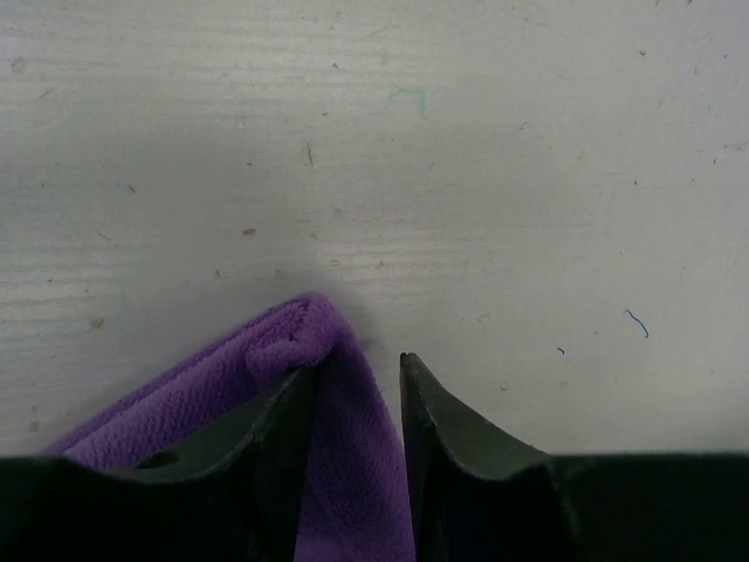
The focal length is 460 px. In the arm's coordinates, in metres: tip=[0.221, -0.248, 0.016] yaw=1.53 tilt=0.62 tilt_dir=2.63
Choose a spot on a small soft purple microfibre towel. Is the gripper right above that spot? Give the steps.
Small soft purple microfibre towel: at (355, 520)
Where the gripper would land: (353, 353)
Error right in the picture ≈ -0.001 m
Error up in the picture ≈ -0.063 m
Picture right, in the arm's axes = (cos(yaw), sin(yaw)) = (cos(1.53), sin(1.53)) = (0.041, 0.999)
Picture up, in the arm's axes = (-sin(yaw), cos(yaw)) = (-0.999, 0.041)
Move = error right × picture right + error up × picture up = -0.001 × (0.041, 0.999) + (-0.063) × (-0.999, 0.041) = (0.063, -0.004) m
Goal = tip + move = (0.221, -0.248) + (0.063, -0.004) = (0.284, -0.252) m
Length of the move = √(0.063² + (-0.004)²) = 0.063 m
Lined up (within 0.02 m)? 0.063 ≥ 0.02, so no
